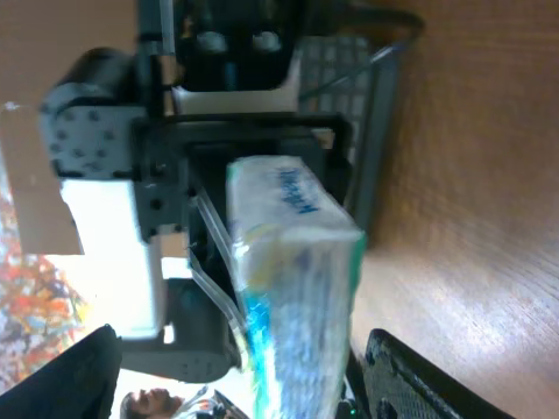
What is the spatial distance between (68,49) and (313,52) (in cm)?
58.9

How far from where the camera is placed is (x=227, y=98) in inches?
6.66

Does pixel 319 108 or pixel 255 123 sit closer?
pixel 255 123

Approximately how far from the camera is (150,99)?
0.213 m

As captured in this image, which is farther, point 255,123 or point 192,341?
point 192,341

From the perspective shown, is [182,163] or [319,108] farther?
[319,108]

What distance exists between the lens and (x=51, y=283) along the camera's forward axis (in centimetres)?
268.7

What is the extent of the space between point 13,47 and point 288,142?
2.944 feet

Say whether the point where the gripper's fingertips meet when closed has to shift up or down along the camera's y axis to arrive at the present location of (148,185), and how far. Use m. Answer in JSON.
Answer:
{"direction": "up", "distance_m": 0.046}

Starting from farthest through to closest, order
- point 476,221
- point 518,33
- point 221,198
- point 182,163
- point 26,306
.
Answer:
1. point 26,306
2. point 476,221
3. point 518,33
4. point 182,163
5. point 221,198

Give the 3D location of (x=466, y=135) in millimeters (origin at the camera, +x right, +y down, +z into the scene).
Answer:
(181, -72, 388)

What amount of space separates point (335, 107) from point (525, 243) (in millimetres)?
294

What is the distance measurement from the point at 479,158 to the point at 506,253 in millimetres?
90

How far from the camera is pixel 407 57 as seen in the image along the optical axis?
49.6cm

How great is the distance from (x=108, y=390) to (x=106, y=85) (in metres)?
0.176

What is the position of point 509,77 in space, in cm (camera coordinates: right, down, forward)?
(19.1, -11.1, 33.5)

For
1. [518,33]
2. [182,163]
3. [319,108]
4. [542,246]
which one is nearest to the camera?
[182,163]

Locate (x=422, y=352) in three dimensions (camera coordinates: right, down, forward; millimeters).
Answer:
(167, 169, 466)

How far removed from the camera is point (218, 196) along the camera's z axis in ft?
0.428

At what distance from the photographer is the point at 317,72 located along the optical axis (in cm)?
50.5

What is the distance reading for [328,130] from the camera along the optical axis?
0.179 metres

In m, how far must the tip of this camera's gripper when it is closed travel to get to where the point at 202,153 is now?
0.079

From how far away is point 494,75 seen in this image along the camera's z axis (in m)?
0.351

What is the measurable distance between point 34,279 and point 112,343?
3179mm

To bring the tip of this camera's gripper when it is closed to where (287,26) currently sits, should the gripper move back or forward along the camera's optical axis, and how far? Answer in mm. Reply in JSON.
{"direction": "forward", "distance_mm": 44}

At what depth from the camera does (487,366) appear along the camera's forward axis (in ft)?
1.187

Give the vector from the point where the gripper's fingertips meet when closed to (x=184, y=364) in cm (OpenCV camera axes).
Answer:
(-7.9, 11.1, 25.3)
